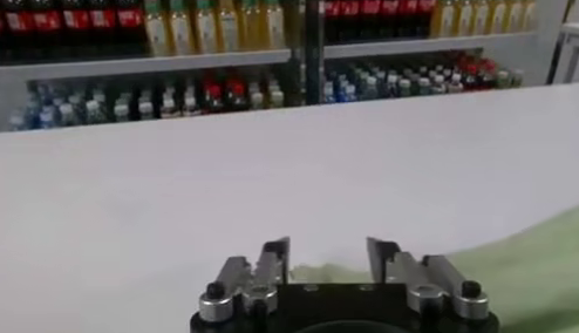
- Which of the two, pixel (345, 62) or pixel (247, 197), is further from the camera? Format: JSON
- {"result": "pixel (345, 62)"}
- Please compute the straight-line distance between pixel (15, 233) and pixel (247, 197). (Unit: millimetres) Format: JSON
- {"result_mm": 205}
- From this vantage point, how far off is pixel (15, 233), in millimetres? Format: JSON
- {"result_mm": 350}
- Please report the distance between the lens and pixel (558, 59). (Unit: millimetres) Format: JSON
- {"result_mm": 1371}
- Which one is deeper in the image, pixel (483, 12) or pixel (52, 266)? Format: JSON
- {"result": "pixel (483, 12)"}
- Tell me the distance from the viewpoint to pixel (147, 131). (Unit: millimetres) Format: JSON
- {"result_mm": 528}
